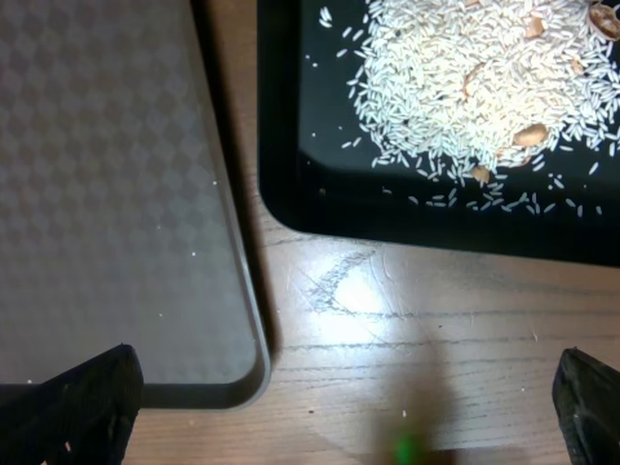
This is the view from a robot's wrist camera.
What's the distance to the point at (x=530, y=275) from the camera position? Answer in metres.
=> 0.241
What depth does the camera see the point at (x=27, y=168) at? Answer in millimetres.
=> 288
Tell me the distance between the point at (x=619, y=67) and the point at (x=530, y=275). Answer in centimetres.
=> 11.9
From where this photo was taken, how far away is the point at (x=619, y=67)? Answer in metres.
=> 0.190
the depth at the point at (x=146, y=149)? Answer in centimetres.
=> 26.4
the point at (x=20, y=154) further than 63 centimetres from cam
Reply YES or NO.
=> NO.
